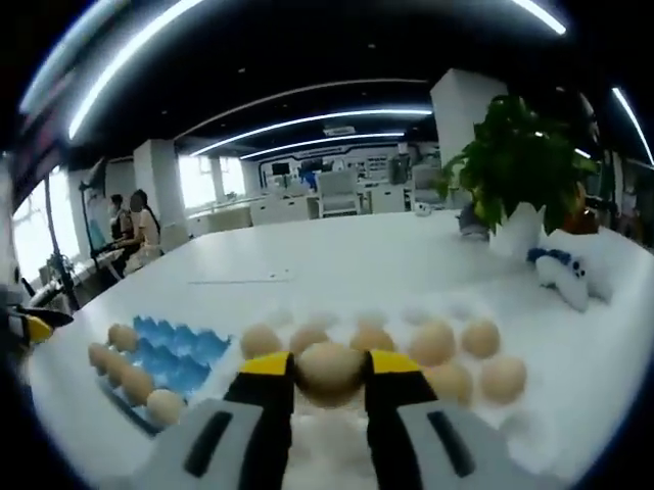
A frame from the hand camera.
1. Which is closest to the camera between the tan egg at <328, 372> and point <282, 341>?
the tan egg at <328, 372>
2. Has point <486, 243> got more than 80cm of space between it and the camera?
no
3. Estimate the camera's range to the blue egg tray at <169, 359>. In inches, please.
approx. 6.8in
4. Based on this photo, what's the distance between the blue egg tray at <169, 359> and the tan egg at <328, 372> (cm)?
approx. 21.2cm
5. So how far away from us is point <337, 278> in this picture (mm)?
approx. 389mm
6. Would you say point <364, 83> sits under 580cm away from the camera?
yes
